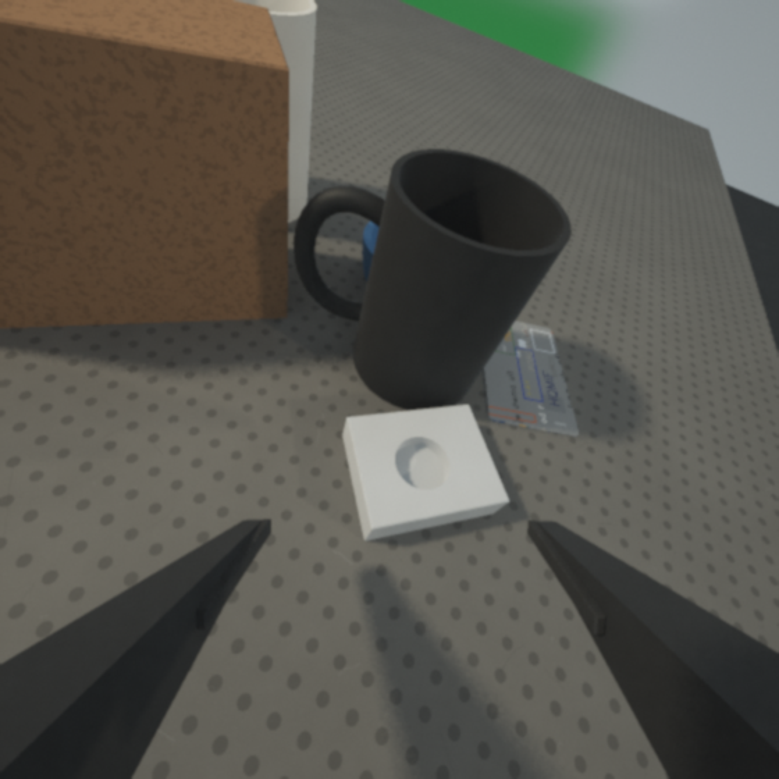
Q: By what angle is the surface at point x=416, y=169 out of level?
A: about 90 degrees
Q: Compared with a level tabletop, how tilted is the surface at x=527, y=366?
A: about 0 degrees
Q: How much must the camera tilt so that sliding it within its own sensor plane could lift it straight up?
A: about 52 degrees
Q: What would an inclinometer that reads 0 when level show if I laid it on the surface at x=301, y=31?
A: about 90 degrees
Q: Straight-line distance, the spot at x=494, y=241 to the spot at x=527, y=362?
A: about 9 cm
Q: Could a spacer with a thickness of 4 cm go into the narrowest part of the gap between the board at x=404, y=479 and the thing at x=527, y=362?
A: no
